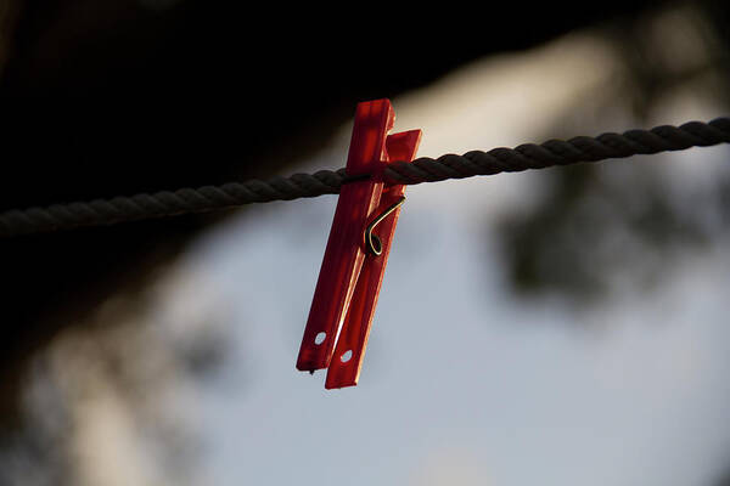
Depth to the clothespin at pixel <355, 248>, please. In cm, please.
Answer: 30.0
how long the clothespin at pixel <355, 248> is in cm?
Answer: 7.6
